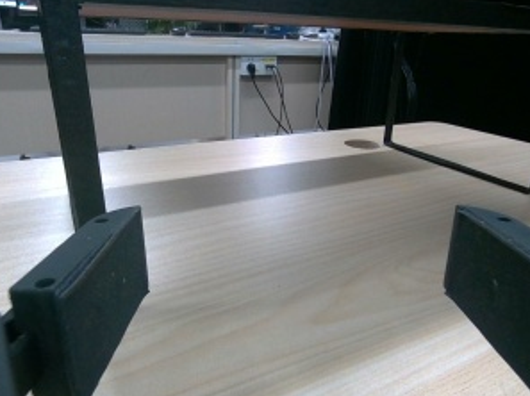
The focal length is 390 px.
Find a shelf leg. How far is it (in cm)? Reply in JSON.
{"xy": [70, 100], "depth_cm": 14.5}
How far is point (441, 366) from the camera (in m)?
0.157
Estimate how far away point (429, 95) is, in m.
1.314
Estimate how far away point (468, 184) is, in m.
0.351
